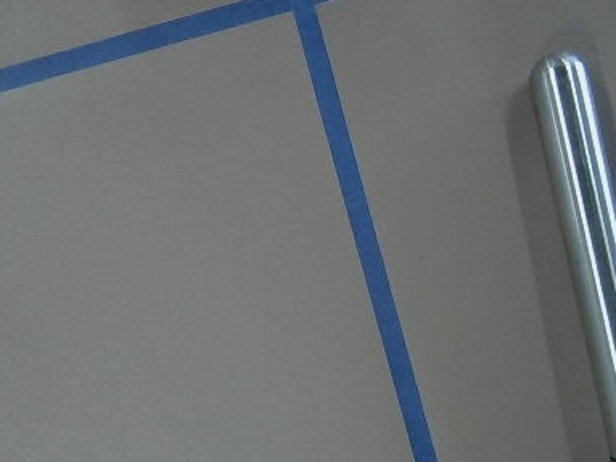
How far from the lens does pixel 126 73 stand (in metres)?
0.339

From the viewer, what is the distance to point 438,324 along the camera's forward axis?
0.330 metres

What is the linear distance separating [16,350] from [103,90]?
12.2 centimetres

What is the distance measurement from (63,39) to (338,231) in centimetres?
14.7

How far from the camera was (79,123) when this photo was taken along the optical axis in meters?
0.340

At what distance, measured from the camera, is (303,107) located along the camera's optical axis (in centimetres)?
33.4

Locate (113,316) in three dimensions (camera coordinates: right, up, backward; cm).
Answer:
(-8.7, -3.8, -34.0)

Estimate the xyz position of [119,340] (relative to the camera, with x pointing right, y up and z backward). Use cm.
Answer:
(-8.4, -4.9, -34.0)

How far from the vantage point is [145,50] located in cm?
33.8

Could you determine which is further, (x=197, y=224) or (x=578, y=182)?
(x=197, y=224)

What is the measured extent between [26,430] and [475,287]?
0.213 meters

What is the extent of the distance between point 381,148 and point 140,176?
10.8 centimetres

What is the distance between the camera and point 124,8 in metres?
0.339

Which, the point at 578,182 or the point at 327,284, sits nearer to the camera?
the point at 578,182

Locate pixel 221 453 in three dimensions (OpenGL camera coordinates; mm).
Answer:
(-39, -101, -337)

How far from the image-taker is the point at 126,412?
339 millimetres

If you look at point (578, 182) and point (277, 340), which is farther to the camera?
point (277, 340)

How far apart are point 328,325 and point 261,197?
65 millimetres

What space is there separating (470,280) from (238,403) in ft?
0.386

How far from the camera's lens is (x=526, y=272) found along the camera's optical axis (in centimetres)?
32.8

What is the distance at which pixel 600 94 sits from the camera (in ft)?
1.068
